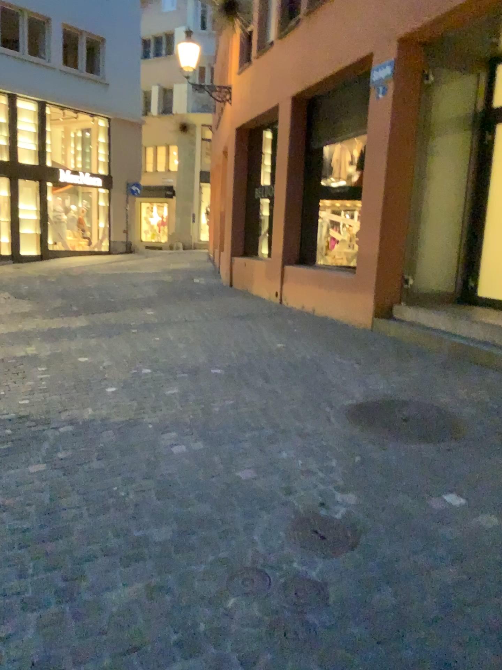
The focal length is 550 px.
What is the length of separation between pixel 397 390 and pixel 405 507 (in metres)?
1.70

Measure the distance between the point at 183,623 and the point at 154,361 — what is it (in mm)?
3286

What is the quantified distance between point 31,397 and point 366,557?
2704 millimetres

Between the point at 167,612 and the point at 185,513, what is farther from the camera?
the point at 185,513

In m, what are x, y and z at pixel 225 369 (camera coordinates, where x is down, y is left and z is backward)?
(0.35, 0.21, -4.62)

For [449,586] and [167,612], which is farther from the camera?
[449,586]

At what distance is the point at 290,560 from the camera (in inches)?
81.2

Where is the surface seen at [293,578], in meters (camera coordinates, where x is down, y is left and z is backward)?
(0.89, -0.15, -1.96)

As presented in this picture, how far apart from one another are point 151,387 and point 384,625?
273 centimetres

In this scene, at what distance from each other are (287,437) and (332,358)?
191 centimetres

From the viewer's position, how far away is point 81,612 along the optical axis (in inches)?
70.1

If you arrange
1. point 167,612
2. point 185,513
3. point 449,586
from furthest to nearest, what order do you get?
point 185,513 > point 449,586 > point 167,612

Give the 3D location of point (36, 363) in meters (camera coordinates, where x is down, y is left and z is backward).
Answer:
(0.32, 1.89, -4.89)

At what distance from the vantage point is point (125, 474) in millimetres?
2715

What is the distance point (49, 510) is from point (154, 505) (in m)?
0.44

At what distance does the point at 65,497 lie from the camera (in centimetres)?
248

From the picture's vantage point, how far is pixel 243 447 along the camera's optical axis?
119 inches

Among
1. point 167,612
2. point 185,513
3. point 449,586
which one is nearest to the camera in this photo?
point 167,612

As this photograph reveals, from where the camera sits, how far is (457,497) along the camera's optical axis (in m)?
2.51

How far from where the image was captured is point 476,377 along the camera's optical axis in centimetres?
444

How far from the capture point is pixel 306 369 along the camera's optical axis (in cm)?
462

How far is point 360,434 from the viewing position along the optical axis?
3.22 metres

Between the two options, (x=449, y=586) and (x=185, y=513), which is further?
(x=185, y=513)
